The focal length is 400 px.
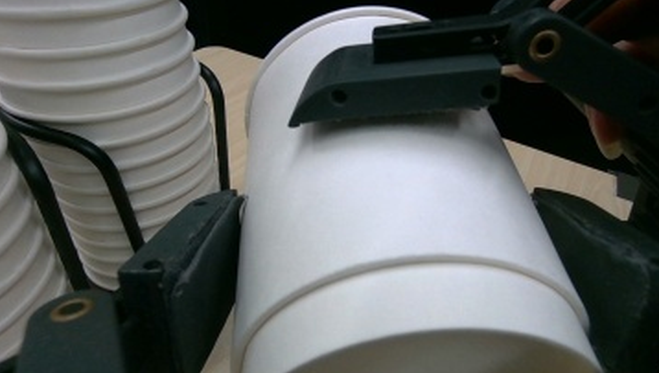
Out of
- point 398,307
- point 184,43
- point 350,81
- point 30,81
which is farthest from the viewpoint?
point 184,43

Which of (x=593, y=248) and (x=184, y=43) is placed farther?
(x=184, y=43)

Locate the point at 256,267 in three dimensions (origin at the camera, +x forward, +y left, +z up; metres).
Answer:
(0.069, 0.012, -0.014)

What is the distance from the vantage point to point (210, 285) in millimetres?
79

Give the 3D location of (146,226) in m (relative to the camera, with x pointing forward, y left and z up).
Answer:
(0.212, 0.094, -0.021)

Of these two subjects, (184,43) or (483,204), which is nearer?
(483,204)

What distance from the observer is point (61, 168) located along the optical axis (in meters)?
0.186

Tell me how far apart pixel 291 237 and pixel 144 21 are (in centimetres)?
14.3

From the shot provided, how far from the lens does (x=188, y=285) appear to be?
0.233 feet

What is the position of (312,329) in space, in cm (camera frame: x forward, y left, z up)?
(5.3, 0.2, -1.9)

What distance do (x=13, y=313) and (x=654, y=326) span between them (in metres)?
0.196

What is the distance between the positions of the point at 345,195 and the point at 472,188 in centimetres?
2.1

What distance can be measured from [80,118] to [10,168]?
3.1cm

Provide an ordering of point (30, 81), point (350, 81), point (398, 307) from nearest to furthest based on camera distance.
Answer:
point (398, 307) → point (350, 81) → point (30, 81)

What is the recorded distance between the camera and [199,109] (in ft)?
0.703

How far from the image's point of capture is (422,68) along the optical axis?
2.77 inches

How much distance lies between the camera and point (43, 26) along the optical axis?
0.489 feet

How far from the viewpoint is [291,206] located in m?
0.072

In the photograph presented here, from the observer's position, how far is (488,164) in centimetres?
7.4

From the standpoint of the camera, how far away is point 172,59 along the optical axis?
0.183 metres

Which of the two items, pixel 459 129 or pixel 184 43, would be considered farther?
pixel 184 43

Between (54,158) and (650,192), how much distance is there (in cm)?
21.9
